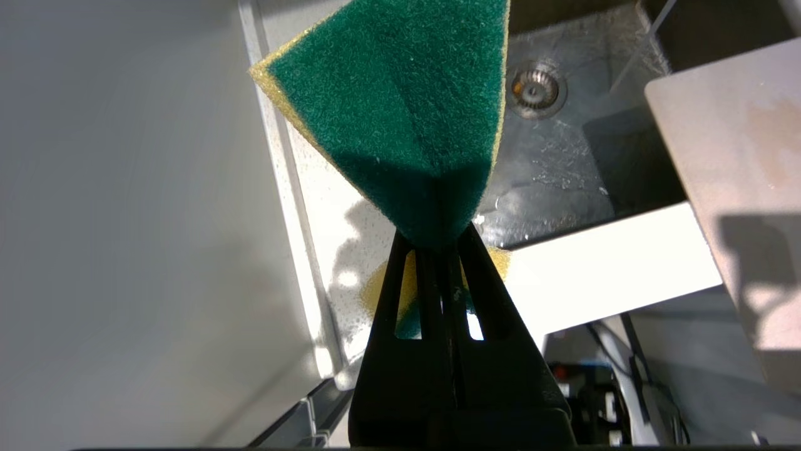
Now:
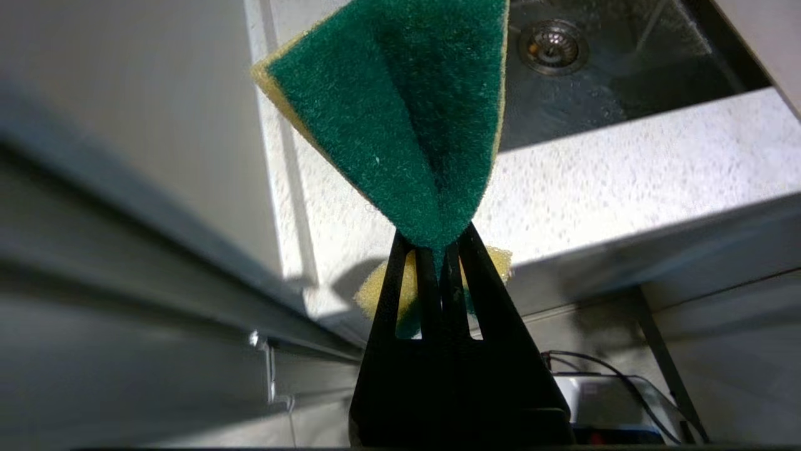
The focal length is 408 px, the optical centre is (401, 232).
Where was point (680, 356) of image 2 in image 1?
[642, 331]
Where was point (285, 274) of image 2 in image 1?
[323, 377]
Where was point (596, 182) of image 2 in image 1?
[545, 286]
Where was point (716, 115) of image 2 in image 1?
[644, 226]
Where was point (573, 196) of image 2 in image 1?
[528, 297]
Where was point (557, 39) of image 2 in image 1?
[540, 78]
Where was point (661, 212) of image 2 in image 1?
[591, 311]
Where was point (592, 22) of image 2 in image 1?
[574, 62]
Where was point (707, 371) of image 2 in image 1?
[661, 346]
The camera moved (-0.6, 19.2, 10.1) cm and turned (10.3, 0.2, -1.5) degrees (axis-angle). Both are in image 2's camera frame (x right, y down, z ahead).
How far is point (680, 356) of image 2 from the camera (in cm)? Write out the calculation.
In image 1: (642, 331)
Lens distortion: small
Without the rotation = (642, 331) rotated by (-10.3, -0.2, 1.5) degrees = (652, 420)
Parallax in y = 420 - 356 = 64 px
Pixels from centre = 420 - 232 = 188 px
Depth = (focal length · move down - pixels from centre · move ahead) / parallax = (408 · 19.2 - 188 · 10.1) / 64 = (7833.6 - 1898.8) / 64 = 5934.8 / 64 = 92.7 cm
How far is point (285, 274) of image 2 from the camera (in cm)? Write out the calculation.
In image 1: (323, 377)
Lens distortion: small
Without the rotation = (323, 377) rotated by (-10.3, -0.2, 1.5) degrees = (310, 464)
Parallax in y = 464 - 274 = 190 px
Pixels from centre = 464 - 232 = 232 px
Depth = (focal length · move down - pixels from centre · move ahead) / parallax = (408 · 19.2 - 232 · 10.1) / 190 = (7833.6 - 2343.2) / 190 = 5490.4 / 190 = 28.9 cm
